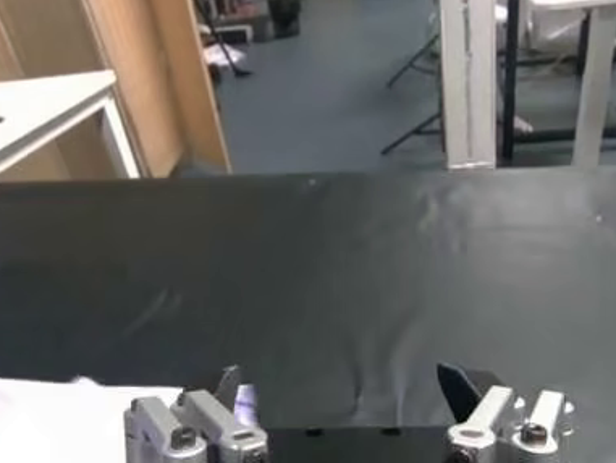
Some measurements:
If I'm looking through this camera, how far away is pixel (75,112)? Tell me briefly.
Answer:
The distance between the lens and pixel (75,112) is 1173 mm.
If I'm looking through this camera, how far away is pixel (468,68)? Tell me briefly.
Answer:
The distance between the lens and pixel (468,68) is 1178 mm.
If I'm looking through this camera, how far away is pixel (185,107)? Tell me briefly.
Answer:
The distance between the lens and pixel (185,107) is 2467 mm.
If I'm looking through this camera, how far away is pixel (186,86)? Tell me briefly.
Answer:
The distance between the lens and pixel (186,86) is 2340 mm.
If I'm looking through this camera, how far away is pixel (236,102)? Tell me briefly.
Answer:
The distance between the lens and pixel (236,102) is 3613 mm.
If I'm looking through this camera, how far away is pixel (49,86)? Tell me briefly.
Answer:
The distance between the lens and pixel (49,86) is 1265 mm.
